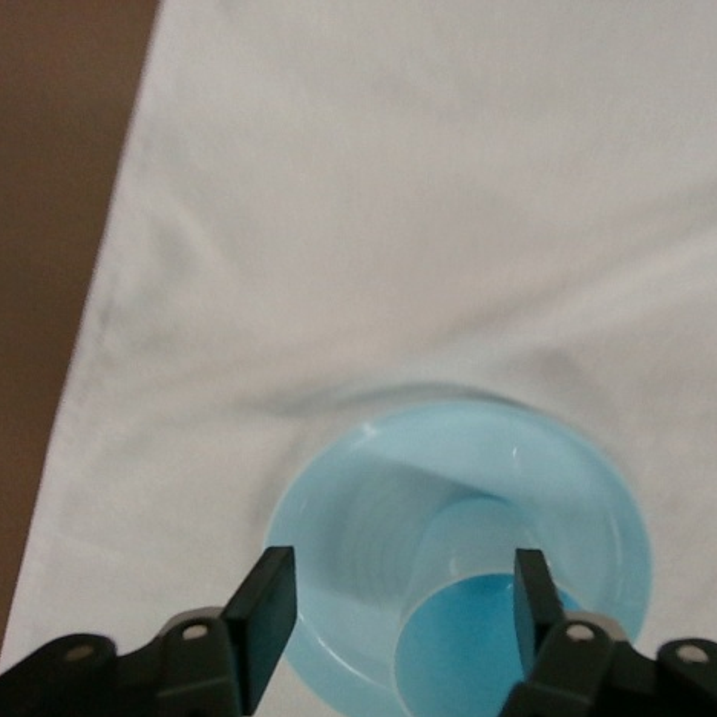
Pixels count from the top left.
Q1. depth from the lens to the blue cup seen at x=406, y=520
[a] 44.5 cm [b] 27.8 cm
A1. b

